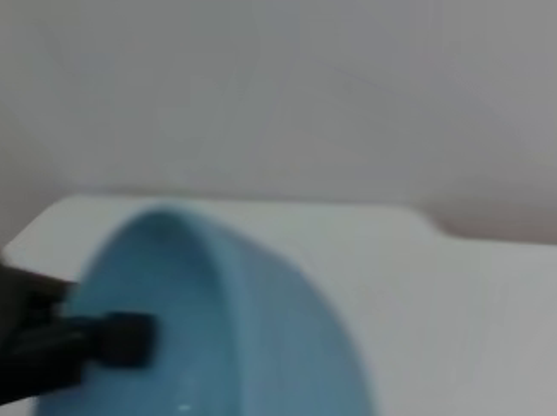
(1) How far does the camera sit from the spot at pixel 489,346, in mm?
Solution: 493 millimeters
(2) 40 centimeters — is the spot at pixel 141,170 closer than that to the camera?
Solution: no
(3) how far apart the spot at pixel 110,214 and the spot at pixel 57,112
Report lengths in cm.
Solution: 8.5 centimeters
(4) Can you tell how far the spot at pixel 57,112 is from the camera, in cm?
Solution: 72.2 centimeters
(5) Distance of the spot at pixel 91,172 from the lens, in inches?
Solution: 29.6 inches
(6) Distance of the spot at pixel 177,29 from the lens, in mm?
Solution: 597 millimeters
